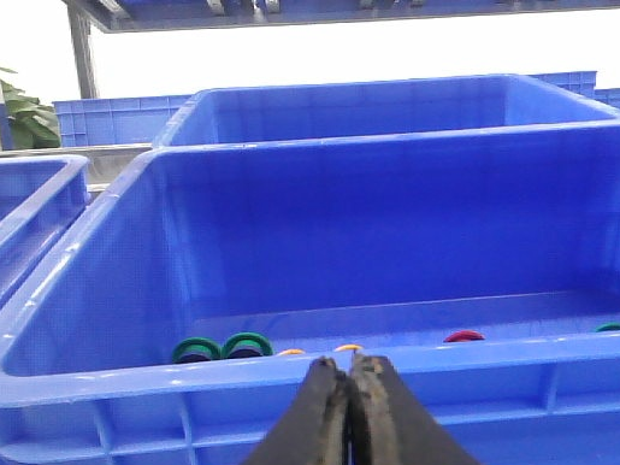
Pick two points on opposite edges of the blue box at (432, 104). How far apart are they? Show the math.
Actual size ~ 42.8 cm
Edge pixels: (172, 118), (583, 97)
Size in pixels = sqrt((583 - 172)**2 + (118 - 97)**2) = 412 px
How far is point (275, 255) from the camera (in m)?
0.522
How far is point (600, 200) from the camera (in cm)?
52.5
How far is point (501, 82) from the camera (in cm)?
79.9
